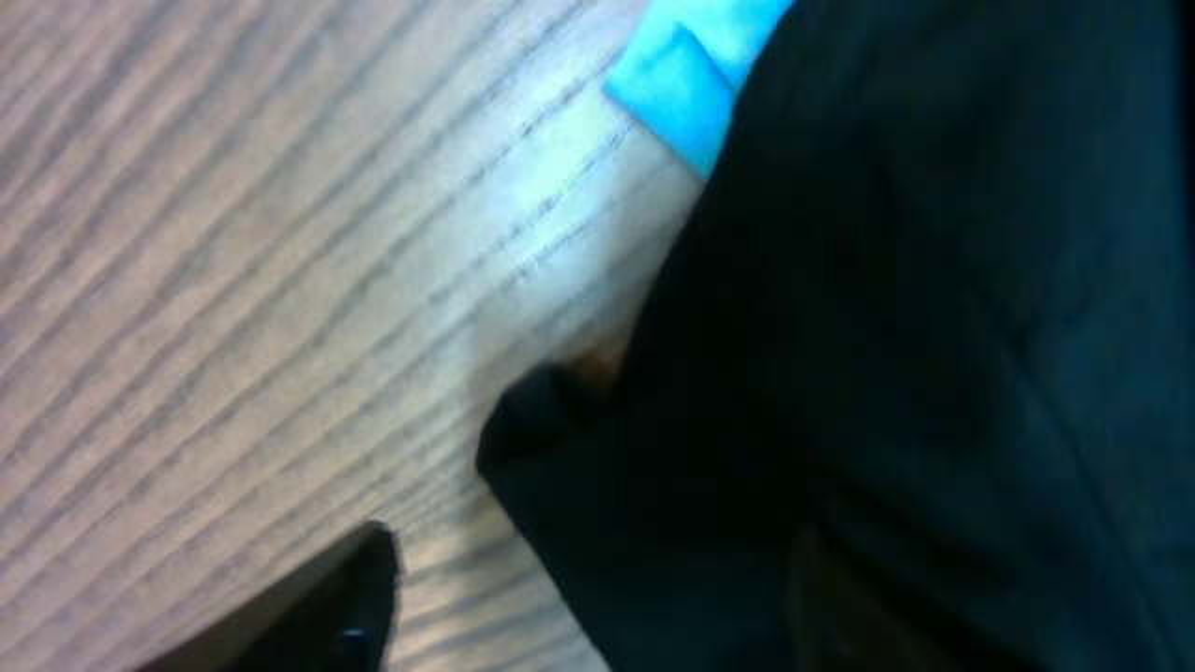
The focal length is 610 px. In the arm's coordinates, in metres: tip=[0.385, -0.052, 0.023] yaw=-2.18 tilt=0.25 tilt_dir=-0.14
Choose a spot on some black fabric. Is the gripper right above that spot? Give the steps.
Black fabric: at (906, 389)
Spot straight below the gripper: (606, 489)
Gap right in the image ≈ 0.050 m
Gap up in the image ≈ 0.025 m
Image right, in the arm's axes = (cos(yaw), sin(yaw)) = (cos(-2.18), sin(-2.18)) = (-0.572, -0.820)
Image up, in the arm's axes = (-sin(yaw), cos(yaw)) = (0.820, -0.572)
Move = gap right × image right + gap up × image up = 0.050 × (-0.572, -0.820) + 0.025 × (0.820, -0.572) = (-0.008, -0.055) m
Goal = tip + move = (0.385, -0.052) + (-0.008, -0.055) = (0.377, -0.107) m
Length of the move = √((-0.008)² + (-0.055)²) = 0.056 m
Lined up (within 0.02 m)? 0.056 ≥ 0.02, so no
